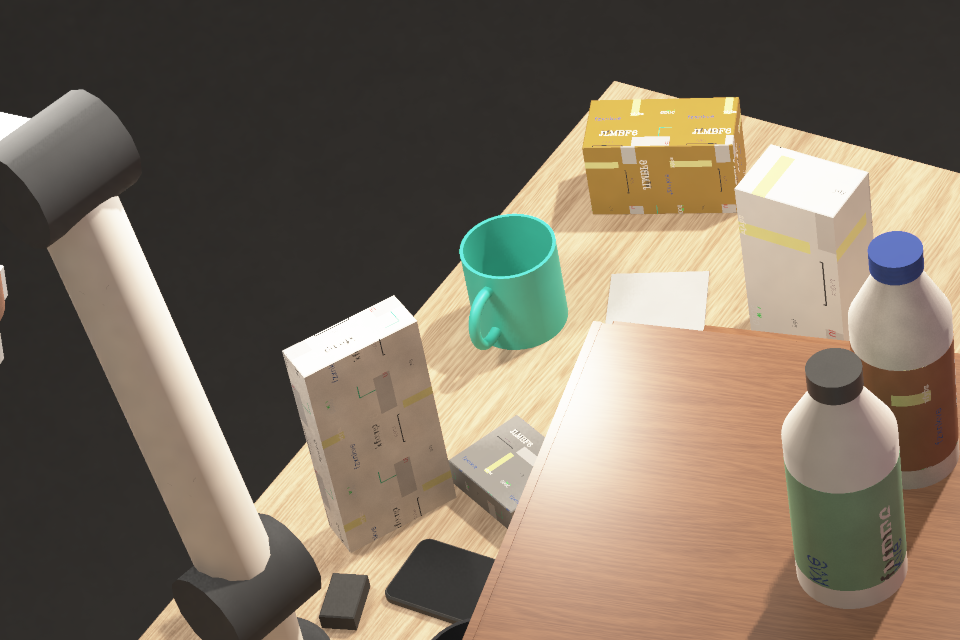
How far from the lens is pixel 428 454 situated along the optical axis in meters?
2.33

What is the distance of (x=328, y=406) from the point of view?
88.47 inches

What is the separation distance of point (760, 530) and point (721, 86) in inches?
99.44

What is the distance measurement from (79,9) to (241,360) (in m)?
0.90

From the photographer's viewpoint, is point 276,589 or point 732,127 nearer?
point 276,589

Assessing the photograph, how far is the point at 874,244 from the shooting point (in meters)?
1.57

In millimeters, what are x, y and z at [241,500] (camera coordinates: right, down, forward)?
(-175, 133, 2115)

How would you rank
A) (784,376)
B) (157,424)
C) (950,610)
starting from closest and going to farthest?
1. (950,610)
2. (784,376)
3. (157,424)

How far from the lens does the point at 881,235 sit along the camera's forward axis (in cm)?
157.4

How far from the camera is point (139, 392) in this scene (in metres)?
2.04

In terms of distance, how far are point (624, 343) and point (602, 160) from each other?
0.81 m

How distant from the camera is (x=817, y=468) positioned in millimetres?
1522

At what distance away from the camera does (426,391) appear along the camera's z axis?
229.3 centimetres

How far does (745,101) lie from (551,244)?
1.65 meters

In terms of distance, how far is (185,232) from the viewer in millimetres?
4062

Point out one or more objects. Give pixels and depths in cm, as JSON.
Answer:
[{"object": "bottle", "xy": [844, 486], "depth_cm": 152.6}]

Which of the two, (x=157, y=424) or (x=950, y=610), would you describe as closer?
(x=950, y=610)

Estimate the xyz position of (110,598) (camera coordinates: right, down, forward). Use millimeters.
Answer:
(-458, 345, 3566)
